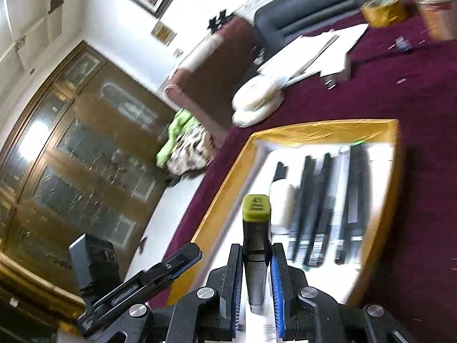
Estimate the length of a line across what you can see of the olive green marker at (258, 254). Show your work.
Real span ≈ 1.3 cm
Endpoints: (244, 254), (269, 254)
Apparent span = 269 - 244 = 25 px
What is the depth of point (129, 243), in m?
2.52
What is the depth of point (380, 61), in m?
0.27
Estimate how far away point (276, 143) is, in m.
0.33
